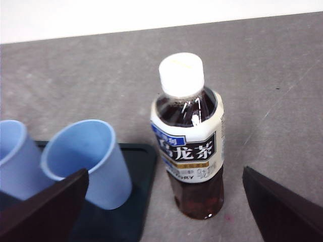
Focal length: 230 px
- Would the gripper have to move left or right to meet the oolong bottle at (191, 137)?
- Right.
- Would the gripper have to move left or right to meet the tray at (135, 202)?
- Left.
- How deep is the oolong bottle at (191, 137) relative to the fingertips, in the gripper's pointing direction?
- 4.5 centimetres.
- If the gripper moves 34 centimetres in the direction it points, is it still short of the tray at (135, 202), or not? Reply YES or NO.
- NO.
